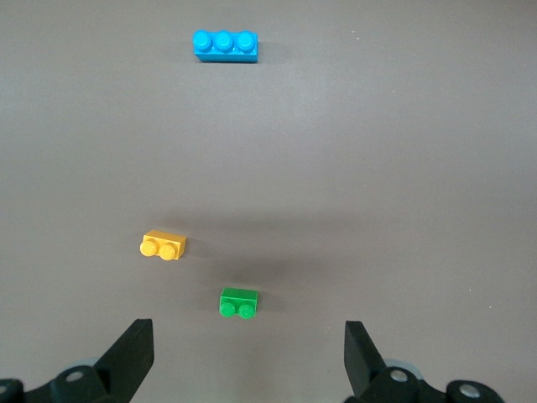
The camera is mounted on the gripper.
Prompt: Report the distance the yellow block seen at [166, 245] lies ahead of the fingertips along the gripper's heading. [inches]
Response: 14.0 in.

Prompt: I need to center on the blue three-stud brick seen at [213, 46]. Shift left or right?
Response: Left.

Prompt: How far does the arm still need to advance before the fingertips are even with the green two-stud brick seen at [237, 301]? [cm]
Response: Approximately 37.5 cm.

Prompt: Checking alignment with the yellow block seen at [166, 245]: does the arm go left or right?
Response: From what I can see, left.

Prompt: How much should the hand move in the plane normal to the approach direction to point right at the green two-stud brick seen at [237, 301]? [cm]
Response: Aligning the claw with the green two-stud brick seen at [237, 301] in the gripper frame takes 4.7 cm to the left and 13.4 cm down.

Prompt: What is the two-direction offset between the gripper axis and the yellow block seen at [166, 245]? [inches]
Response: The sideways and vertical offset from the gripper's axis to the yellow block seen at [166, 245] is 6.2 in to the left and 1.3 in down.

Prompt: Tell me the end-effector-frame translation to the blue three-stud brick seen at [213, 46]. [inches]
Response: It's 2.9 in to the left, 10.5 in up and 13.1 in forward in the gripper's frame.

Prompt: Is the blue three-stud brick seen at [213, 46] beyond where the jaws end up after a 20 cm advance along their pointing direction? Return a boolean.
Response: True

